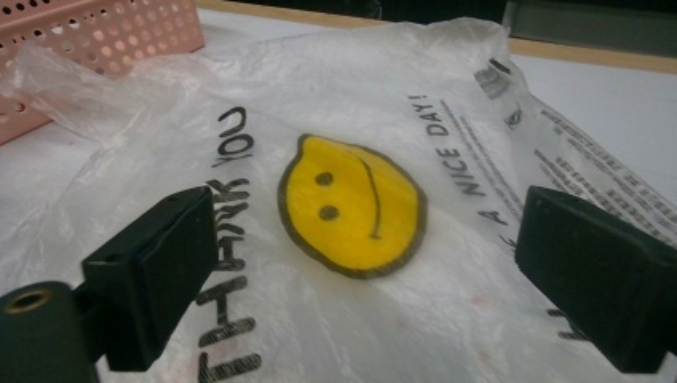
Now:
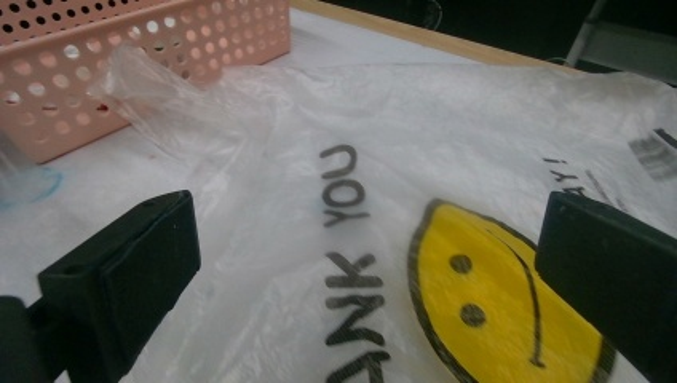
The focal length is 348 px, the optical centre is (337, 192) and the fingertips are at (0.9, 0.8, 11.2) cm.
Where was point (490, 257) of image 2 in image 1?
[348, 171]
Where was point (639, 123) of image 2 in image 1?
[481, 57]
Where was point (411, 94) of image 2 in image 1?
[299, 62]
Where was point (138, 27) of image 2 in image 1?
[41, 29]
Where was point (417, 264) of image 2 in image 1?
[287, 183]
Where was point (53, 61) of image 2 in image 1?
out of view
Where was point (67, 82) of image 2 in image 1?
out of view
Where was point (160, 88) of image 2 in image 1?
[66, 78]
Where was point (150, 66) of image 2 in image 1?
[55, 60]
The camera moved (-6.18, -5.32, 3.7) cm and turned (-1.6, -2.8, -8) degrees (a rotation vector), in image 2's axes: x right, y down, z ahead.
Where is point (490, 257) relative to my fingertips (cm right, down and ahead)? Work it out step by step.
Match in image 1: (348, 171)
Lens distortion: small
With the camera's turn undone = (348, 171) rotated by (1.6, 2.8, 8) degrees = (369, 164)
Shift in x = 369 - 490 = -121 px
Pixels from centre = 369 - 337 = 32 px
Depth = (focal length · move right - pixels from centre · move ahead) / shift = (348 · (-6.18) - 32 · 3.7) / (-121) = (-2150.64 - 118.4) / (-121) = -2269.04 / (-121) = 18.8 cm
Right of the camera = (x - centre x) · depth / focal length = (490 - 337) · 18.8 / 348 = 8.3 cm
Down from the camera = (y - centre y) · depth / focal length = (257 - 192) · 18.8 / 348 = 3.5 cm
From the fingertips = (right, down, depth) - fingertips = (8.3, 3.5, 18.8) - (0.9, 0.8, 11.2) = (7.4, 2.7, 7.6) cm
Would the fingertips close on that exact spot? no
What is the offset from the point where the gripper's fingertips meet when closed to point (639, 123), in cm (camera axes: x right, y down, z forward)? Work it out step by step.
Match in image 1: (481, 57)
Lens distortion: small
With the camera's turn undone = (481, 57) rotated by (1.6, 2.8, 8) degrees = (522, 66)
Shift in x = 522 - 639 = -117 px
Pixels from centre = 522 - 337 = 185 px
Depth = (focal length · move right - pixels from centre · move ahead) / shift = (348 · (-6.18) - 185 · 3.7) / (-117) = (-2150.64 - 684.5) / (-117) = -2835.14 / (-117) = 24.2 cm
Right of the camera ≈ 21.3 cm
Down from the camera ≈ -4.9 cm
From the fingertips = (right, down, depth) - fingertips = (21.3, -4.9, 24.2) - (0.9, 0.8, 11.2) = (20.4, -5.7, 13.0) cm
Would the fingertips close on that exact spot? no
